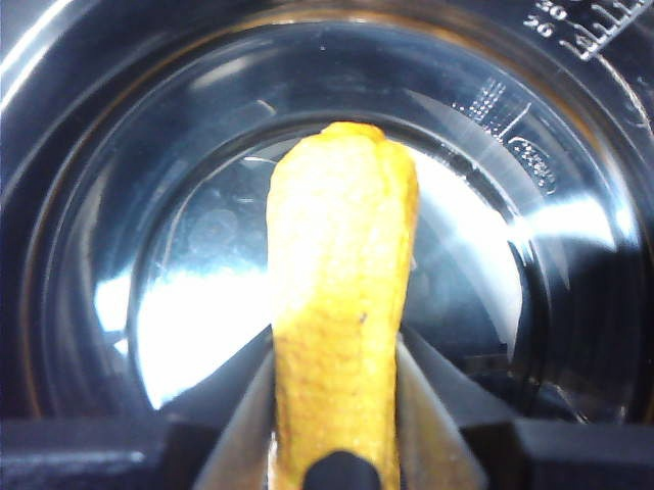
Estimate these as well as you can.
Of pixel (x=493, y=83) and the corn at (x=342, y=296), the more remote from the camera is pixel (x=493, y=83).
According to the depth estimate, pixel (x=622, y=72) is 110 mm from the camera.
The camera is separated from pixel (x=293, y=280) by 108 mm.
